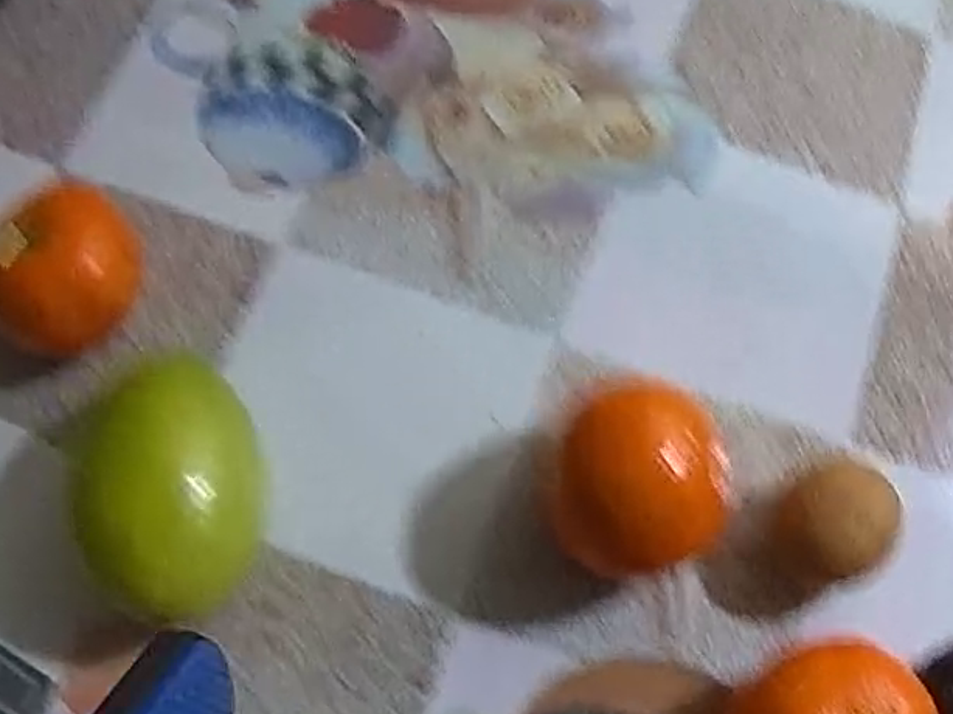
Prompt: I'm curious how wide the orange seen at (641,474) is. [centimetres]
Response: around 3.2cm

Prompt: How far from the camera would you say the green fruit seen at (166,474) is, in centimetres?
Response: around 15.0cm

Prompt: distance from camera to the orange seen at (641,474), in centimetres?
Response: around 16.2cm

